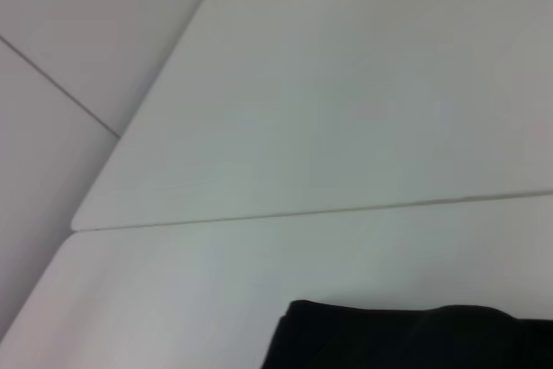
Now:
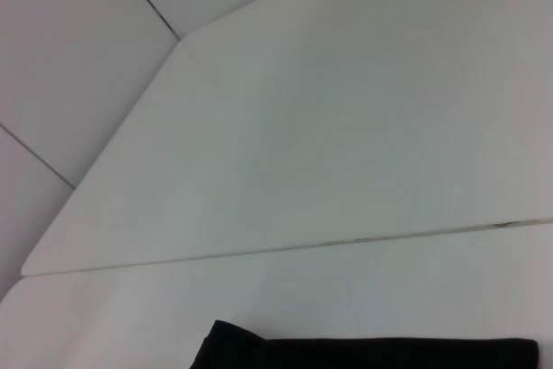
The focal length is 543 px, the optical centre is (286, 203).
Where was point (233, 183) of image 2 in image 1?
[301, 130]
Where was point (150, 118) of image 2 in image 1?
[195, 59]
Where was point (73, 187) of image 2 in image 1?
[117, 136]
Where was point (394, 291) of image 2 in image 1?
[525, 260]
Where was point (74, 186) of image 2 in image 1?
[118, 135]
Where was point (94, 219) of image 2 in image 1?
[145, 170]
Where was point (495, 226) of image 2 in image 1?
out of view
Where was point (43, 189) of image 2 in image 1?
[87, 138]
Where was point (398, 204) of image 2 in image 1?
[519, 155]
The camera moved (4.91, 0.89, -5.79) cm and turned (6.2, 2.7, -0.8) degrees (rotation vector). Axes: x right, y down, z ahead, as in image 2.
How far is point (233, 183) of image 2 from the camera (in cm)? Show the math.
Match in image 1: (301, 130)
Lens distortion: small
Corrected for the turn = (301, 130) rotated by (-6.2, -2.7, 0.8) degrees = (276, 189)
Shift in x = 276 - 233 = 43 px
Pixels from centre = 276 - 286 = -10 px
Depth = (focal length * move right - pixels from centre * move ahead) / shift = (543 * 4.91 - (-10) * (-5.79)) / 43 = (2666.13 - 57.9) / 43 = 2608.23 / 43 = 60.7 cm
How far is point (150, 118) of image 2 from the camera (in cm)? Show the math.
Match in image 1: (195, 59)
Lens distortion: small
Corrected for the turn = (195, 59) rotated by (-6.2, -2.7, 0.8) degrees = (172, 118)
Shift in x = 172 - 150 = 22 px
Pixels from centre = 172 - 286 = -114 px
Depth = (focal length * move right - pixels from centre * move ahead) / shift = (543 * 4.91 - (-114) * (-5.79)) / 22 = (2666.13 - 660.06) / 22 = 2006.07 / 22 = 91.2 cm
